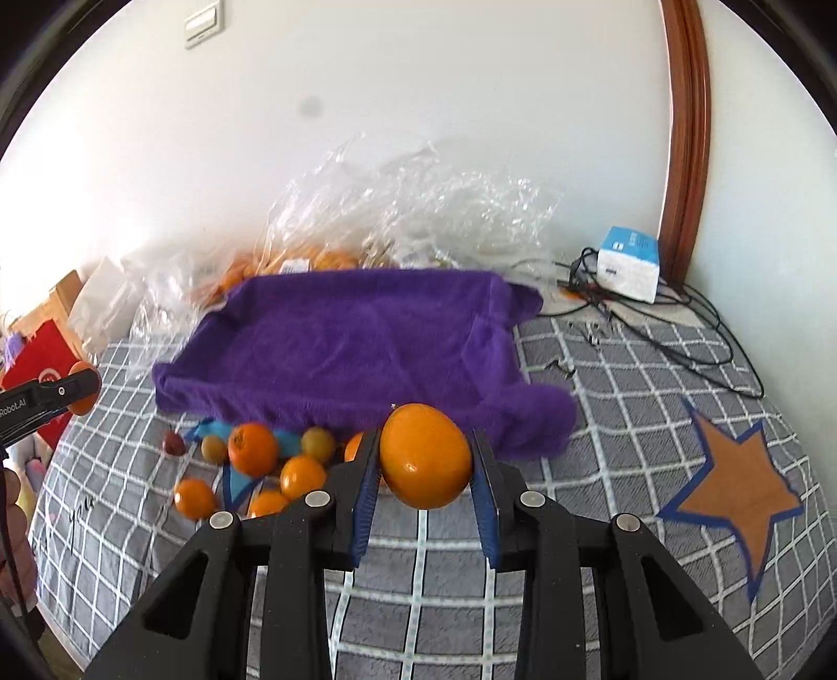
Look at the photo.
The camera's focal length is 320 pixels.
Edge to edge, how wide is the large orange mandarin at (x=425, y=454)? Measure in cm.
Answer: Close to 2.9 cm.
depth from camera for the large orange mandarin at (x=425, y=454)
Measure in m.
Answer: About 0.096 m from the camera.
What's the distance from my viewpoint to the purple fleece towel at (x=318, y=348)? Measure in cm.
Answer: 31.8 cm, roughly.
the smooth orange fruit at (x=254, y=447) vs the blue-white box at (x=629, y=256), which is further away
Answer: I think the blue-white box.
